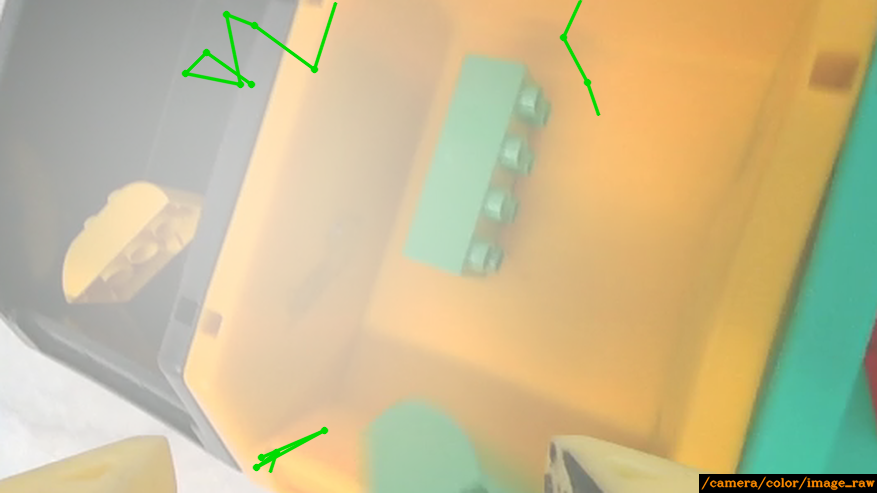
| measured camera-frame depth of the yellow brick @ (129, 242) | 9.7 inches |
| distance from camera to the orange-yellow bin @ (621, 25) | 7.1 inches |
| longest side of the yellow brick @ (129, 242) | 2.5 inches |
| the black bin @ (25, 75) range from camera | 9.0 inches |
